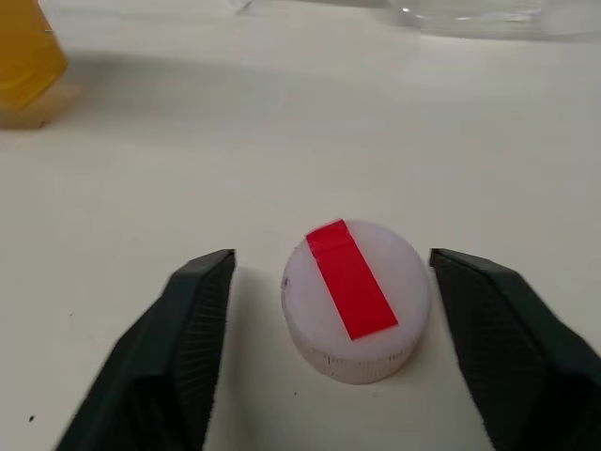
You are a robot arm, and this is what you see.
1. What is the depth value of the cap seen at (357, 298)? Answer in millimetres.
85 mm
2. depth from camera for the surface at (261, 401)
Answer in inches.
3.5 in
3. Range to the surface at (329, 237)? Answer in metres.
0.093 m
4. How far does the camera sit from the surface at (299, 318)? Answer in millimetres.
85 mm
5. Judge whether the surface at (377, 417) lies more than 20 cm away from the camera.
no
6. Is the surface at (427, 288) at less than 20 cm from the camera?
yes
